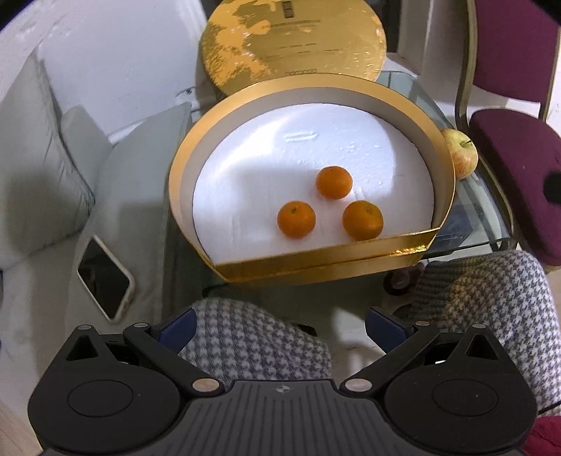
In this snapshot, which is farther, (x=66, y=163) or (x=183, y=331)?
(x=66, y=163)

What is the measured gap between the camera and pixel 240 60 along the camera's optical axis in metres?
0.396

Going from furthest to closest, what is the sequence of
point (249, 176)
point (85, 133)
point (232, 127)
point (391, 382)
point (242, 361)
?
point (85, 133) → point (232, 127) → point (249, 176) → point (242, 361) → point (391, 382)

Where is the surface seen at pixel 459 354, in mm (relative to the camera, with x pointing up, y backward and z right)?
(-34, -64, 55)

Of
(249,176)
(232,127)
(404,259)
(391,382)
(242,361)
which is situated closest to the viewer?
(391,382)

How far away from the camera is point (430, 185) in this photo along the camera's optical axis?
319 mm

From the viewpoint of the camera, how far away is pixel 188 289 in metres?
0.377

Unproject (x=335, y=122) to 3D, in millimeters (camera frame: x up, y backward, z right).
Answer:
(204, -391, 84)

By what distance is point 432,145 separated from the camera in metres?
0.298

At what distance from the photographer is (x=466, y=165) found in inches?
11.35

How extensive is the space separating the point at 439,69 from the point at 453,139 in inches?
14.26

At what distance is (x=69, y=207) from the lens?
43.2cm

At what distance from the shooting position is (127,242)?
36.1 cm

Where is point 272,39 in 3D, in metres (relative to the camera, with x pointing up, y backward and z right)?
(0.390, -0.379, -0.022)

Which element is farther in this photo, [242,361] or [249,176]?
[249,176]

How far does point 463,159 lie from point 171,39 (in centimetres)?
58.1

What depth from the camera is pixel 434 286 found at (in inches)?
17.04

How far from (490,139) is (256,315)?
1.767ft

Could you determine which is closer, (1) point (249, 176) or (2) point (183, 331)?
(2) point (183, 331)

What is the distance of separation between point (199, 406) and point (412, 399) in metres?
0.050

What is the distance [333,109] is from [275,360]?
1.302ft

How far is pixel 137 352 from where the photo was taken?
0.244 ft

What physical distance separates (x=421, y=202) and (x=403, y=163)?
70 mm
